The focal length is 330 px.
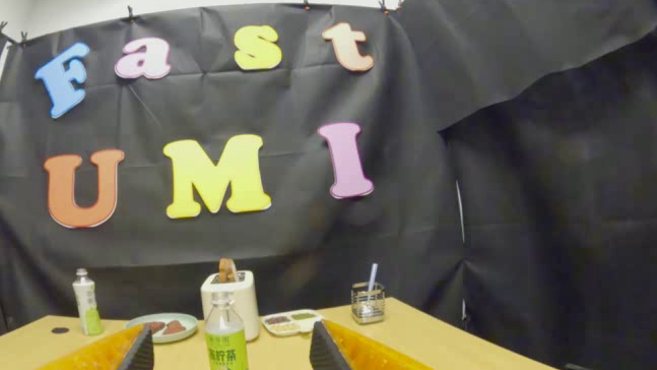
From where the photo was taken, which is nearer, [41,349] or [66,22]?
[41,349]

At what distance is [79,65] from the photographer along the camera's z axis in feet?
3.109

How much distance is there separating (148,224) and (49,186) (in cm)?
42.8

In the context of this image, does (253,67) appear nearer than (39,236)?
No

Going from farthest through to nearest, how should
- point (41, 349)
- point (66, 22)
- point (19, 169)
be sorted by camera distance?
1. point (66, 22)
2. point (19, 169)
3. point (41, 349)

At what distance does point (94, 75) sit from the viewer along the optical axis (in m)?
0.968

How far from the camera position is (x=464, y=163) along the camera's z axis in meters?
1.150

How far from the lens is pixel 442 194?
1191 millimetres

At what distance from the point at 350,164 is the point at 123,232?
0.814 meters

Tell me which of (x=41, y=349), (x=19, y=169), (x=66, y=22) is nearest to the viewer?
(x=41, y=349)

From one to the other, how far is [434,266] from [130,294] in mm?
1058

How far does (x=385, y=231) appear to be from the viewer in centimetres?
113.1

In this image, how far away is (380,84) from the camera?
124.3 centimetres

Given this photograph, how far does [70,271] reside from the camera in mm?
796

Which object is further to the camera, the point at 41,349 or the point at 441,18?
the point at 441,18

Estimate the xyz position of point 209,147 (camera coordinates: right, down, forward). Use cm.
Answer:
(-39.3, -14.6, 104.2)

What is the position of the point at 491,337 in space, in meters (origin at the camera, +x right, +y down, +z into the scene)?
(0.647, 0.597, 0.948)

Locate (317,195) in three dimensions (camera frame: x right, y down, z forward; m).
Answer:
(-0.036, 0.040, 1.086)

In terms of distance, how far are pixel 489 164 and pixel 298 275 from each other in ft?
2.560

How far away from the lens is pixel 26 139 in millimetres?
814

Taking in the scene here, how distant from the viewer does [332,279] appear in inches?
40.97

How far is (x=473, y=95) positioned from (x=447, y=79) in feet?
0.530

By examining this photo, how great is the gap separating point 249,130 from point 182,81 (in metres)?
0.337
